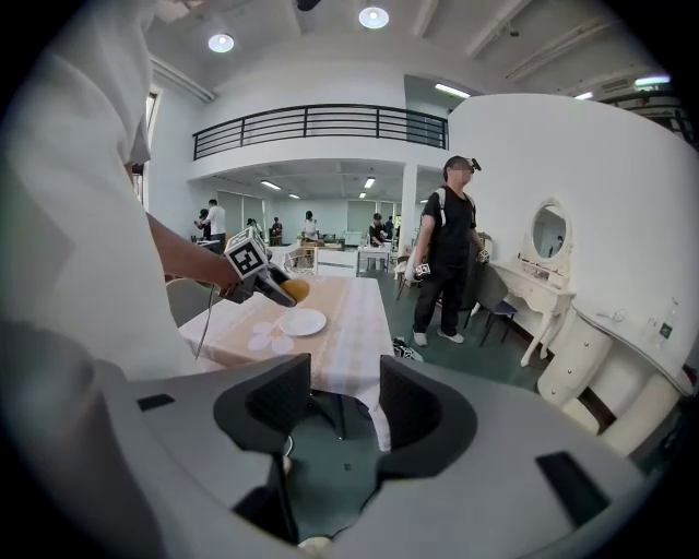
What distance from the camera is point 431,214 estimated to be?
111.9 centimetres

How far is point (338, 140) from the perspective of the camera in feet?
8.547

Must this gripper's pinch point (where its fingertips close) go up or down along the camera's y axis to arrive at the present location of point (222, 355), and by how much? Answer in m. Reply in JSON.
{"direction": "down", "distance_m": 0.162}

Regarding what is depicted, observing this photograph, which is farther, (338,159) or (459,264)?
(338,159)

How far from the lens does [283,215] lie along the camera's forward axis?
16.113ft

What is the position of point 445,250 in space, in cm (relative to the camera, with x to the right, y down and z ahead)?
(73.8, -21.2, 117.8)

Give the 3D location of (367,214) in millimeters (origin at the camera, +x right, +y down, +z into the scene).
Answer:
(533, -1948, 4891)

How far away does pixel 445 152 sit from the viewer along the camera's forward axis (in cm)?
259.0

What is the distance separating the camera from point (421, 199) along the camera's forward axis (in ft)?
16.715

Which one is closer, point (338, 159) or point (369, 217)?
point (338, 159)

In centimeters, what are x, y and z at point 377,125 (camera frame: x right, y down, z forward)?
(53.4, -301.3, 255.0)

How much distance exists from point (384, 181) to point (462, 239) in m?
4.212

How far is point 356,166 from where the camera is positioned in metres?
3.511

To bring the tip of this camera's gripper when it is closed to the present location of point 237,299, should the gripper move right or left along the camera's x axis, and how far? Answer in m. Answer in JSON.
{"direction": "left", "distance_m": 0.253}

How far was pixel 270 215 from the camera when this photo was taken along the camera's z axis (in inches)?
192.28

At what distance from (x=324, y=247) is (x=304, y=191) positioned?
2249 millimetres

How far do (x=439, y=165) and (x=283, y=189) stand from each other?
4268mm

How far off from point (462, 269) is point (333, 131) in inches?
134.15

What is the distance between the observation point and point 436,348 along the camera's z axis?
4.492 ft

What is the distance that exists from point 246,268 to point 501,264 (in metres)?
2.238

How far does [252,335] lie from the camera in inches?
16.92

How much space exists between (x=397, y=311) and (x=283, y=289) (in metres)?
1.859

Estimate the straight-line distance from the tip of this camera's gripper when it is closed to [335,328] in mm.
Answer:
413

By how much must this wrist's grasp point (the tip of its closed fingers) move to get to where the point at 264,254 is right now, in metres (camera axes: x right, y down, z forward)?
(-0.162, -0.098, 0.198)

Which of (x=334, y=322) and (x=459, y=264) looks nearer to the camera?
(x=334, y=322)

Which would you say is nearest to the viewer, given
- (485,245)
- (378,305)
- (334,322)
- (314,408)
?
(334,322)

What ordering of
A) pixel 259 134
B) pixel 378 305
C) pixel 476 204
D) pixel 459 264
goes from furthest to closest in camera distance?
pixel 259 134 → pixel 476 204 → pixel 459 264 → pixel 378 305
